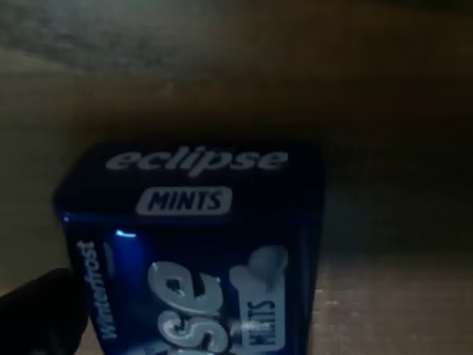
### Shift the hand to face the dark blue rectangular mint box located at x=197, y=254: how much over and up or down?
Left 1.6 centimetres, then up 2.6 centimetres.

